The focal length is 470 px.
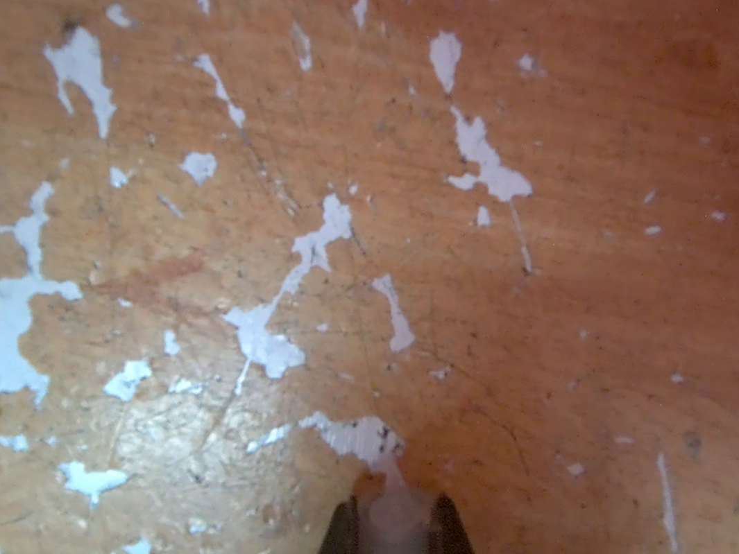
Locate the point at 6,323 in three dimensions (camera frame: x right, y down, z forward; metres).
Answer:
(-0.074, 0.009, 0.101)

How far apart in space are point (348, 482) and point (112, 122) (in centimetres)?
8.3

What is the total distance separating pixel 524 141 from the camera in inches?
3.44

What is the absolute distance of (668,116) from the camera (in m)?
0.084

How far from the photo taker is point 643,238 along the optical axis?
0.288ft

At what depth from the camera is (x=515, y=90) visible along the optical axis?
0.283 feet

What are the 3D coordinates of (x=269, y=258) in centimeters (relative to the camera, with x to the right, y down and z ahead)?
(-2.0, -0.4, 9.4)

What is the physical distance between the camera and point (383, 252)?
9.2 cm

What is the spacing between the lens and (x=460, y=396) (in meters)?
0.095

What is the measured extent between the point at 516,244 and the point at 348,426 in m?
0.049

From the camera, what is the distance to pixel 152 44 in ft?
0.297

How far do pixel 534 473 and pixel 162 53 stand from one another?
10.8cm

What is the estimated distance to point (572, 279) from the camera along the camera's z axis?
0.296ft
